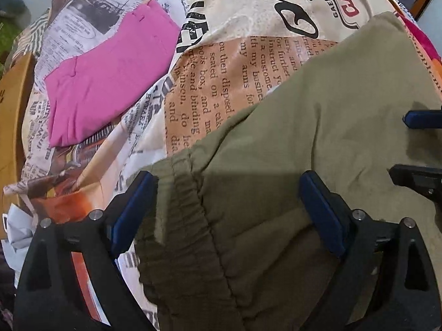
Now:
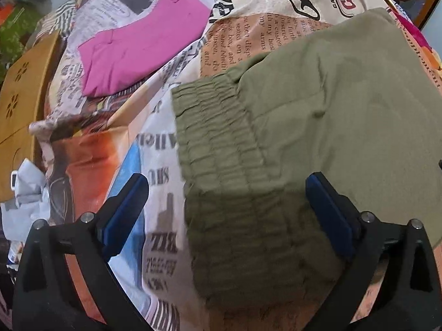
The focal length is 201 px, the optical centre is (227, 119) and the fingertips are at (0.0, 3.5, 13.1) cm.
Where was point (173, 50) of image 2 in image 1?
[138, 87]
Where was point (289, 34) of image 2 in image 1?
[280, 61]
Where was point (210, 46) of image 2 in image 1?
[176, 93]
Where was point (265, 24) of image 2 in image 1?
[247, 53]
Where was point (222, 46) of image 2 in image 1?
[192, 89]
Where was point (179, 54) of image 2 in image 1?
[143, 97]
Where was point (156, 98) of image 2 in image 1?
[124, 151]
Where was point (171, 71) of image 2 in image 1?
[135, 120]
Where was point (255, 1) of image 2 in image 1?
[234, 19]
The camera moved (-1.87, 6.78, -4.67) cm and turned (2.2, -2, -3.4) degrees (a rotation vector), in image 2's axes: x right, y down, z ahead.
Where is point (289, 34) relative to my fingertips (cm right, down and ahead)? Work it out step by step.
In image 1: (280, 61)
Lens distortion: too large to triangulate
Estimated depth ~ 25.0 cm
Right of the camera ~ 8.6 cm
Down from the camera ~ -11.9 cm
Offset = (right, down, depth) - fingertips = (8.6, -11.9, 25.0) - (0.0, 3.5, 13.1) = (8.6, -15.4, 11.9) cm
Between the fingers? no
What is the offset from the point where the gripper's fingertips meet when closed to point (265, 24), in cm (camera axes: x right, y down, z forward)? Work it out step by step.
In image 1: (247, 53)
Lens distortion: too large to triangulate
Estimated depth ~ 24.0 cm
Right of the camera ~ 5.0 cm
Down from the camera ~ -12.5 cm
Offset = (right, down, depth) - fingertips = (5.0, -12.5, 24.0) - (0.0, 3.5, 13.1) = (5.0, -16.0, 10.9) cm
Between the fingers? no
